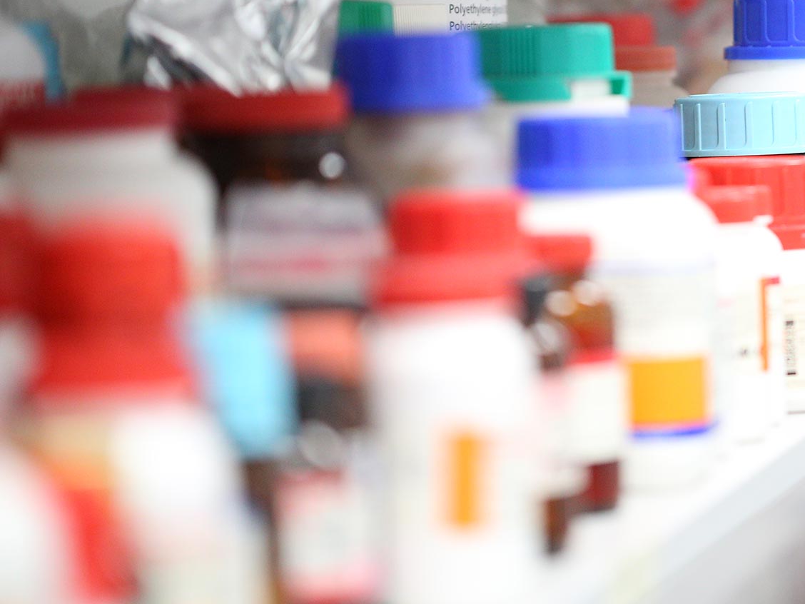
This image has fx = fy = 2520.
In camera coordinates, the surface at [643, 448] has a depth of 100.2 cm.
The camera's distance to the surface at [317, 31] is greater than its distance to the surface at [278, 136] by 15.0 cm.
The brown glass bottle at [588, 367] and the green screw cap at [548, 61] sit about 17.0 cm from each other.
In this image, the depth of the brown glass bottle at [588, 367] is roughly 95.5 cm.
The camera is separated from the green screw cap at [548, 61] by 107.3 cm.
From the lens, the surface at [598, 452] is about 96.7 cm away.
